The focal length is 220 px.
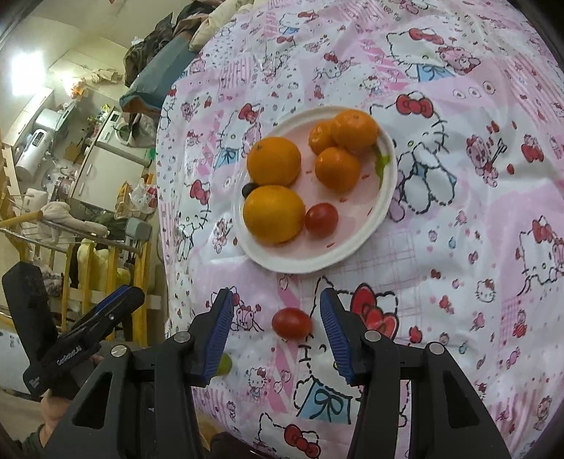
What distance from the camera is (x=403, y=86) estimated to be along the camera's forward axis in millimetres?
189

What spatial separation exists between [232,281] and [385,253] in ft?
0.563

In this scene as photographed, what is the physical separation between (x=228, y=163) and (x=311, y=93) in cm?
16.2

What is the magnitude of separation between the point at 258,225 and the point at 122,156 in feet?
8.931

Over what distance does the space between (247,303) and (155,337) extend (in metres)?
1.437

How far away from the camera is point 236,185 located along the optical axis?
11.30 inches

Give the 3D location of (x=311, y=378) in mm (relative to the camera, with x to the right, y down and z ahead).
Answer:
(27, 135, 170)

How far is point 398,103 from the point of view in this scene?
190 mm

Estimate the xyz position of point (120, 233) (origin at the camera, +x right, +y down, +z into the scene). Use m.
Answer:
(-1.617, 0.024, 1.827)

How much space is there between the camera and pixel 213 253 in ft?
0.944

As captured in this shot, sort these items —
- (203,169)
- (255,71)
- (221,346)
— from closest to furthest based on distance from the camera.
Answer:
(221,346)
(203,169)
(255,71)

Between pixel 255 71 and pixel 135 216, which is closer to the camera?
pixel 255 71

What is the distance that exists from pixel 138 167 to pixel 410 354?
2.924m

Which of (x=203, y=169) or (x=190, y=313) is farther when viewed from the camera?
(x=203, y=169)

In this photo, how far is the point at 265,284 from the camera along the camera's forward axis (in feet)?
0.793

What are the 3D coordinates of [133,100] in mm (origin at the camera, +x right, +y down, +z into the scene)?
(-354, -317, 386)

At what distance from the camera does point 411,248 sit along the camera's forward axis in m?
0.157

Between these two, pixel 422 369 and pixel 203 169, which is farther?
pixel 203 169

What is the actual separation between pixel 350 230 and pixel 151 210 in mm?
2022

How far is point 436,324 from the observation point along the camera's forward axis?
12.4cm

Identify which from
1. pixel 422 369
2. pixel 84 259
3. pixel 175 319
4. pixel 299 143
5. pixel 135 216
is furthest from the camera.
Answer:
pixel 135 216

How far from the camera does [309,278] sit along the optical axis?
0.214m

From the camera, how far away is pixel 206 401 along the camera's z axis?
0.222 meters
